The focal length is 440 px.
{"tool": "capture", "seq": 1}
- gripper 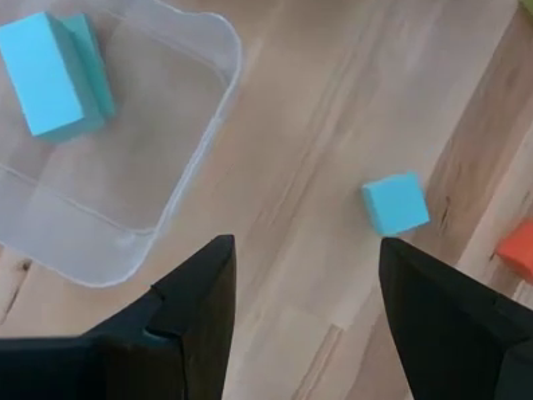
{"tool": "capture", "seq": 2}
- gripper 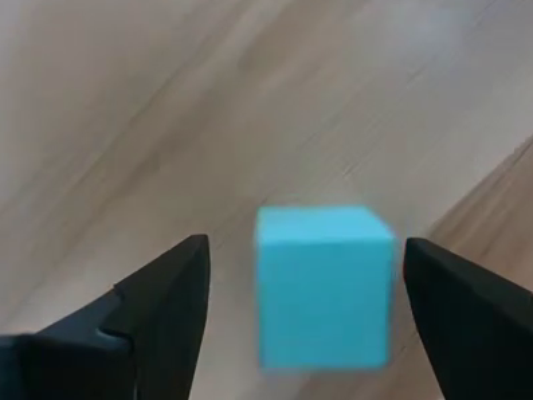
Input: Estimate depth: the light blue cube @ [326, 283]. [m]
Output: 0.091 m
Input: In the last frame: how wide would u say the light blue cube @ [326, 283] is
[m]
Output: 0.029 m
